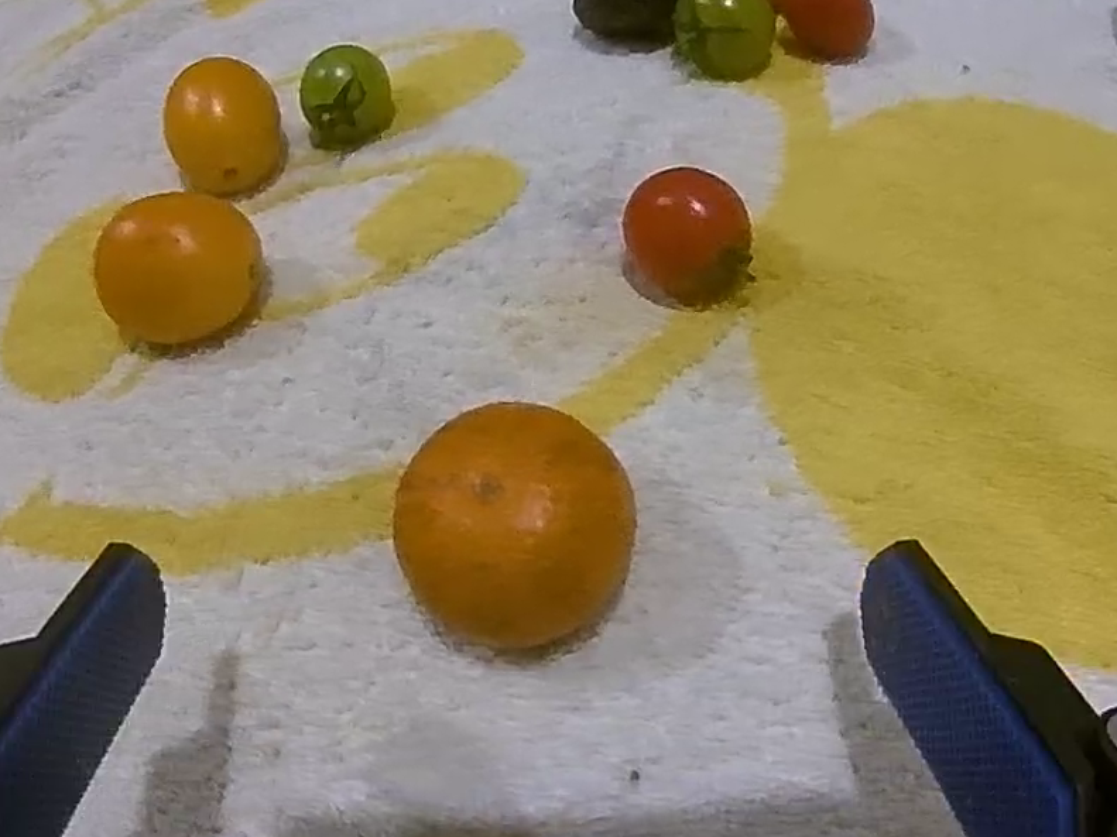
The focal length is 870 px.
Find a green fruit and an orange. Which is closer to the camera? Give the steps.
Green fruit: at (722, 24), depth: about 22.3 cm
Orange: at (510, 528), depth: about 12.0 cm
Depths: 12.0 < 22.3
Closer: orange
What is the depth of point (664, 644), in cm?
13.0
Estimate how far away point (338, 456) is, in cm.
16.9
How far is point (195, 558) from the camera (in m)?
0.157
